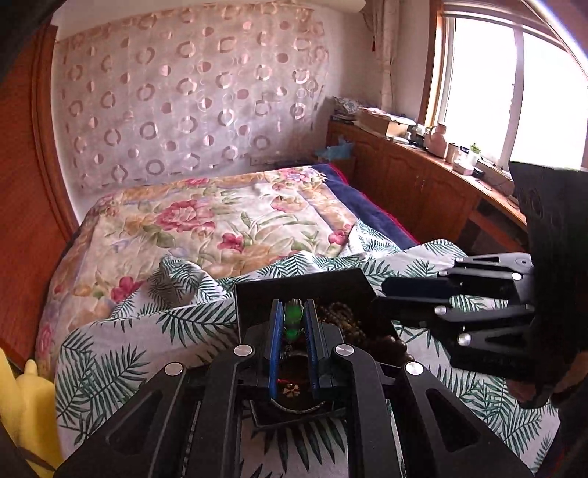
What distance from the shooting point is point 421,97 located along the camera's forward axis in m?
1.326

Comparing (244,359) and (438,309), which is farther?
(438,309)

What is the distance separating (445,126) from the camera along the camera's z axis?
3.632ft

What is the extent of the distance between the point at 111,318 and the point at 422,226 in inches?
64.52

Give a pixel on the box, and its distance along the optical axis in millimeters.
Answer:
(305, 285), 217 millimeters

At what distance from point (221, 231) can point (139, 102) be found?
140.1 cm

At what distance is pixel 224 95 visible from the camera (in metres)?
1.408

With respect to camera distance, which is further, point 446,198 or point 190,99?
point 190,99

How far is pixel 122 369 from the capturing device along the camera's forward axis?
0.533ft

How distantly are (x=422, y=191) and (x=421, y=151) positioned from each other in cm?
30.9

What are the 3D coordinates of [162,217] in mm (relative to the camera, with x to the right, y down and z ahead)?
(-568, -142, 859)

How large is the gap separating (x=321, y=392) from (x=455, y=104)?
2.112 metres

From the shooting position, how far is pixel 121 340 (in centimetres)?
18.8

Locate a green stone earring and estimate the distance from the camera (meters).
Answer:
[293,319], 0.125 meters

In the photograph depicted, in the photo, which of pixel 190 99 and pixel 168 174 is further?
pixel 168 174

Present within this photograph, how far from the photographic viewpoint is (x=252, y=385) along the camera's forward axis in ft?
0.218

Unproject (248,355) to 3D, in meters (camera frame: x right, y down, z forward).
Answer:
(-0.017, 0.039, 0.076)

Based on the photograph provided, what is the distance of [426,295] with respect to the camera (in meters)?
0.143

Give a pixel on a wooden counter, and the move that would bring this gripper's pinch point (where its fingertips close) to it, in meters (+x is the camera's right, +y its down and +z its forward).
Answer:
[423, 177], offset (0.823, -0.499, 1.083)

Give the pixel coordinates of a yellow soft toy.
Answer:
[26, 408]

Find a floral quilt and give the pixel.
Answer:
[206, 221]

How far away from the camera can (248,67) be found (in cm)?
131.7
